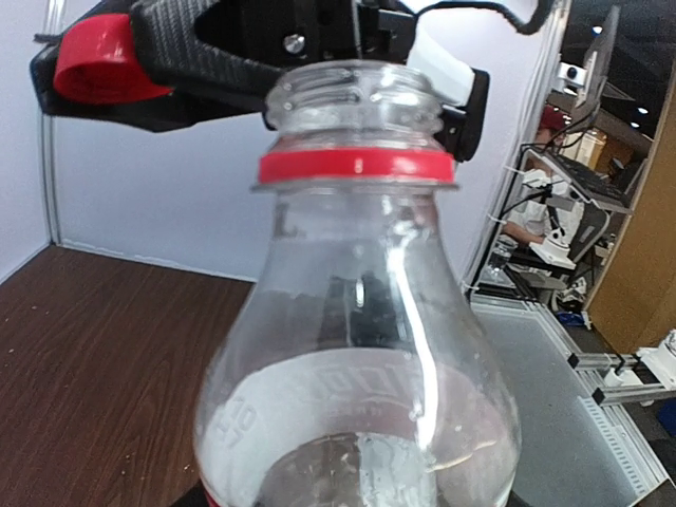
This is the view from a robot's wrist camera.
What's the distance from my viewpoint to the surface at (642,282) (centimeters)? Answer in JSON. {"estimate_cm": 204.1}
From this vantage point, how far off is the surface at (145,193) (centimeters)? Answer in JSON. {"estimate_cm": 66.1}
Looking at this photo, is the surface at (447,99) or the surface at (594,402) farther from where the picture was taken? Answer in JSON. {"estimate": "surface at (594,402)"}
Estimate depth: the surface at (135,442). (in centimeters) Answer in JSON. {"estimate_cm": 33.8}
